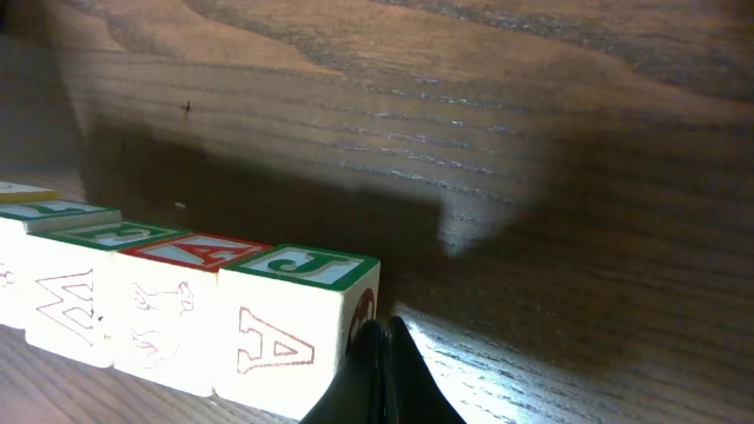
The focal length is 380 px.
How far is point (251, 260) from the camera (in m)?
0.092
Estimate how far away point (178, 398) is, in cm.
15.2
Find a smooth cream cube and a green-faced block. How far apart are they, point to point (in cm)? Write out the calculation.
Smooth cream cube: pixel (66, 271), depth: about 9.8 cm
Green-faced block: pixel (328, 270), depth: about 9.0 cm
Gap across the image: about 6.9 cm
Depth gap = 9.8 - 9.0 = 0.8 cm
Straight-line distance = sqrt(gap across the image^2 + depth gap^2) = sqrt(6.9^2 + 0.8^2) = 6.9 cm
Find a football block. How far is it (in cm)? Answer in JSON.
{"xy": [297, 293], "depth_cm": 7.8}
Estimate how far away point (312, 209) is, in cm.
11.8
